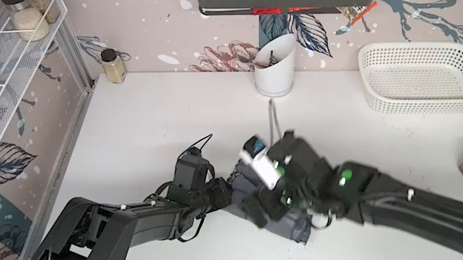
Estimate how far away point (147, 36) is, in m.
1.180
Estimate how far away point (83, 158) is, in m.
1.065
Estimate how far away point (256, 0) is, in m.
0.930
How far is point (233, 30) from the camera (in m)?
1.182
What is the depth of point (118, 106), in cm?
122.7
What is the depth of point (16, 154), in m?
0.951
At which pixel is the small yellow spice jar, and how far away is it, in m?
(113, 64), 1.182 m
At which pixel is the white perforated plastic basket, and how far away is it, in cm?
(399, 77), 123.1 cm
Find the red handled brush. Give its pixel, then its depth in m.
(346, 29), 1.178 m
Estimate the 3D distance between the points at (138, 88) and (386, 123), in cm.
73.8
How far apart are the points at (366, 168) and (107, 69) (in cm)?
87.9
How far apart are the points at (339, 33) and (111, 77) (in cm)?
70.8
